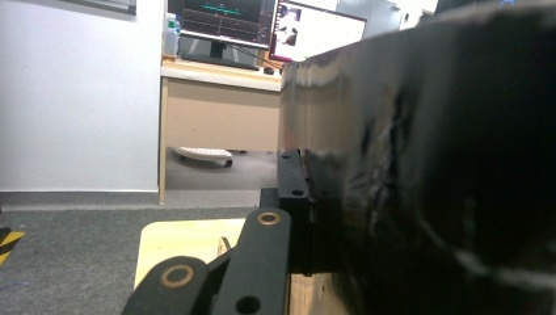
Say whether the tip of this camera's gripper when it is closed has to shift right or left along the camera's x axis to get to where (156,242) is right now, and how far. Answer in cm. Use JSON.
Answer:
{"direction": "left", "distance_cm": 18.3}

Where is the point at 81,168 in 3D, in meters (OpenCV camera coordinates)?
(-0.942, 0.053, 1.354)

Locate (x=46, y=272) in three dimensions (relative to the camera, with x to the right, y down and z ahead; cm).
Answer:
(-84.0, 41.5, 102.2)

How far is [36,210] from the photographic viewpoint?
4.302ft

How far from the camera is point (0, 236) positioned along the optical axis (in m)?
1.128

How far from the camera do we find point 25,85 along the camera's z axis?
3.812ft

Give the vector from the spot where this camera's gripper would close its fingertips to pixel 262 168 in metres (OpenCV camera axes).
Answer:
(-0.128, 0.076, 2.064)

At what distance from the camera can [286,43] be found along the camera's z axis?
1.770 meters

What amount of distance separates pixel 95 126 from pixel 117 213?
430 mm

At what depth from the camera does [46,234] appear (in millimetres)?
1189

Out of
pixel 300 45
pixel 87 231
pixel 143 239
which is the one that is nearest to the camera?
pixel 143 239

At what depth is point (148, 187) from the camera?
4.891 feet

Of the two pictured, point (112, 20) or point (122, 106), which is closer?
point (112, 20)

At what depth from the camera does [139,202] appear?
1488mm

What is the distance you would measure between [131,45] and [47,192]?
0.801 m

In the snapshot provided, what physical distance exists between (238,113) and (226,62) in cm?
33.3

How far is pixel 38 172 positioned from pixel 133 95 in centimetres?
56.7

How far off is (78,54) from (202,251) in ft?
3.932

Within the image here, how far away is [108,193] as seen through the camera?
1.423 metres

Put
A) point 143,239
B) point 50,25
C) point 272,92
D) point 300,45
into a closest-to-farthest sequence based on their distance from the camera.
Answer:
point 143,239 → point 50,25 → point 272,92 → point 300,45

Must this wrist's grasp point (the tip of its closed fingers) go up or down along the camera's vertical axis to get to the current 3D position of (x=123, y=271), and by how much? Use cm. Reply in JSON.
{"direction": "down", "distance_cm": 42.8}

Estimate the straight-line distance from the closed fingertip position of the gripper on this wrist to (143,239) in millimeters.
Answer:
372

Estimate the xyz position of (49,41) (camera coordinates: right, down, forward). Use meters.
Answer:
(-0.917, -0.465, 1.129)

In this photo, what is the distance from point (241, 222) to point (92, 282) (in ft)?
2.851

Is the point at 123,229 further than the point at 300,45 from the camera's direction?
No

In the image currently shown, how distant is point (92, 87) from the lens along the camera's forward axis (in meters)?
1.234
